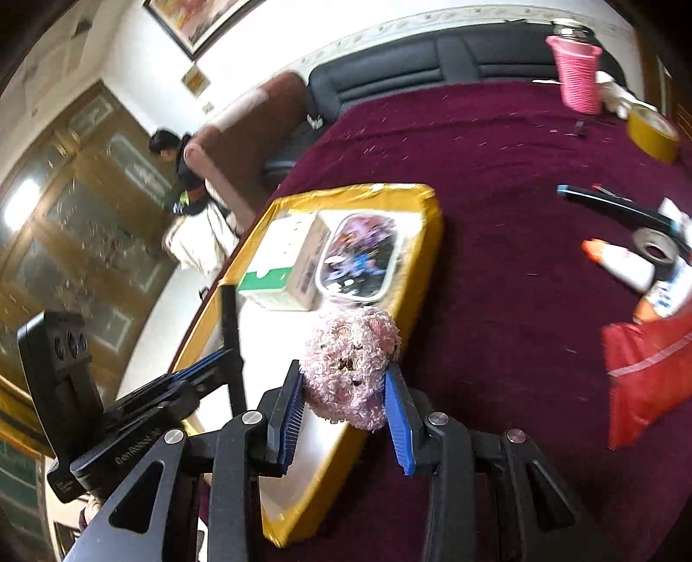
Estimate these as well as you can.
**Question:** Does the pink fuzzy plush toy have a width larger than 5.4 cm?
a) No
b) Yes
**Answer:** a) No

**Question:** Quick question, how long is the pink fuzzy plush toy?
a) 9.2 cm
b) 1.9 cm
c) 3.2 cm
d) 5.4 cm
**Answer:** d) 5.4 cm

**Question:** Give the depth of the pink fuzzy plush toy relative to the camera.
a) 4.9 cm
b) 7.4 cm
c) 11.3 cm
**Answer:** c) 11.3 cm

